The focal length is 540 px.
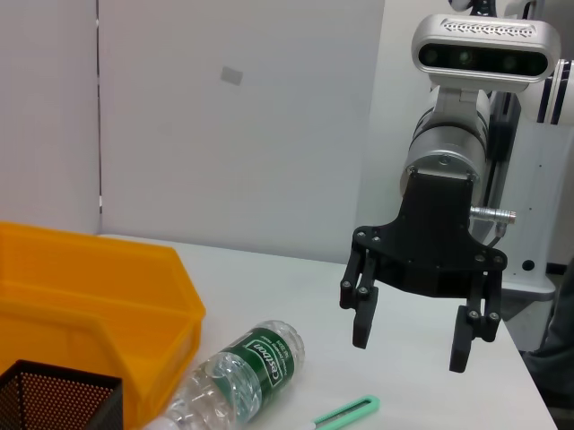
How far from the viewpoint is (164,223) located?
2.814 ft

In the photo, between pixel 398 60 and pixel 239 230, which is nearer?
pixel 239 230

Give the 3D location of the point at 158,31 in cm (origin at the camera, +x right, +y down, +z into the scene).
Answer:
(-17.3, -26.1, 77.6)

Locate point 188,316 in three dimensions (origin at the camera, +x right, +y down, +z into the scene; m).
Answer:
(-0.087, 0.095, 0.516)

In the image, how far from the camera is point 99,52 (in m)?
0.791

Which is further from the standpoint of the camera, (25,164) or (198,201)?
(198,201)

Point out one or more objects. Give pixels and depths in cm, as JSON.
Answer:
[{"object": "bottle", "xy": [239, 369], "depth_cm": 44.9}]

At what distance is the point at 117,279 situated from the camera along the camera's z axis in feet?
1.720

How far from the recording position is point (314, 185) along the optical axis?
819mm

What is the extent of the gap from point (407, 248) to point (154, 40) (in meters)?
0.569

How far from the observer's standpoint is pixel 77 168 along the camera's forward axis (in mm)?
780

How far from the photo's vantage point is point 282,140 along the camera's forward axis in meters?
0.802

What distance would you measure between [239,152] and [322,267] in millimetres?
210

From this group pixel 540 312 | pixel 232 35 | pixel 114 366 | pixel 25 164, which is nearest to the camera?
pixel 114 366

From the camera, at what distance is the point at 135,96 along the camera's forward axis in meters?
0.804

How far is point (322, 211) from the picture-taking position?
2.721ft

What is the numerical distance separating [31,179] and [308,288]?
374 millimetres

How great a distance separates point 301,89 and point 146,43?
0.753ft
